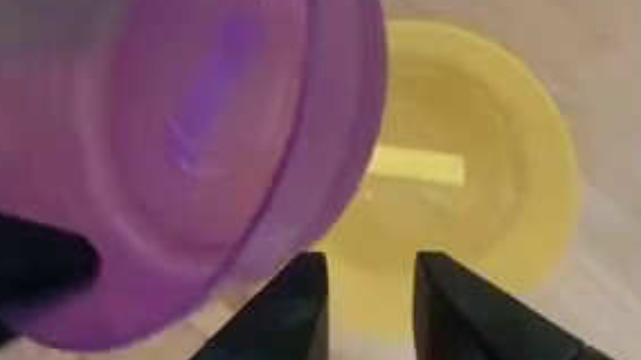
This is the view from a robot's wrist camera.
[request] Looking at this photo, is pixel <369, 194> farther from the camera than pixel <284, 55>?
[reply] Yes
[request] Looking at this photo, is pixel <113, 133> farther from the camera than pixel <489, 246>?
[reply] No
[request] What depth would a depth sensor at the camera report for pixel <95, 145>? Measure in mm. A rough figure will do.
[reply] 194 millimeters
[request] Range to pixel <174, 7>? Measure in mm. A rough figure will do.
[reply] 186 millimeters
[request] Range to pixel <167, 214>? Measure in mm. A rough figure will do.
[reply] 188 millimeters
[request] How far from pixel <174, 7> is pixel <284, 55>? Measure in mm. A rough figure will do.
[reply] 36 millimeters
[request] How far apart, point to point, are pixel <369, 194> and pixel <113, 133>? Measure in mm. A rough figure will do.
[reply] 137 millimeters
